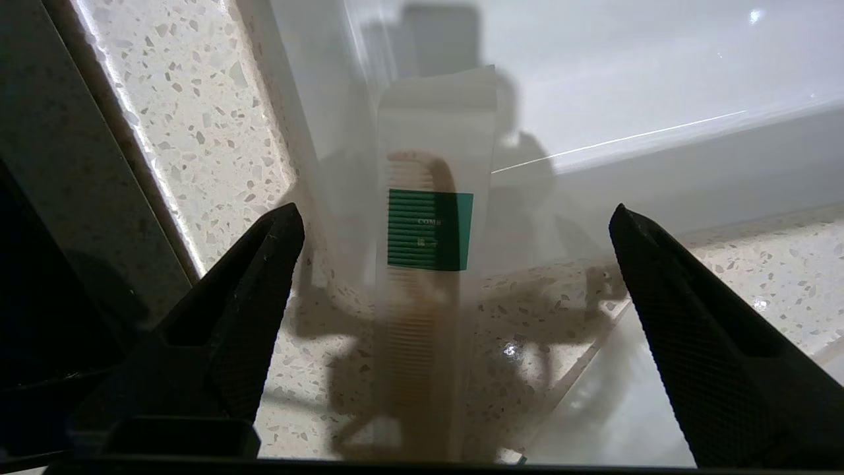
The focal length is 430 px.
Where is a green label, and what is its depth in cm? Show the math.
Pixel: (429, 215)
Endpoints: (388, 228), (469, 232)
Size in the image = sqrt((469 - 388)^2 + (232 - 228)^2) = 81 px
Actual size: about 2.8 cm
Depth = focal length * actual size / size in the image = 430 * 2.8 / 81 = 14.9 cm
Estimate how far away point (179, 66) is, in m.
0.138
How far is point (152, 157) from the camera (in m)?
0.148
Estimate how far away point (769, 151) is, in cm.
22.4
